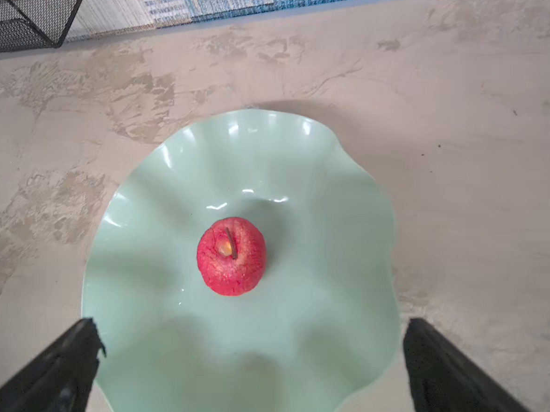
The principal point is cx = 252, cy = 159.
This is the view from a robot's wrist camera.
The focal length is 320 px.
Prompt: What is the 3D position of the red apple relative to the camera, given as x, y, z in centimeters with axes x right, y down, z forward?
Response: (-1.4, 5.8, 23.6)

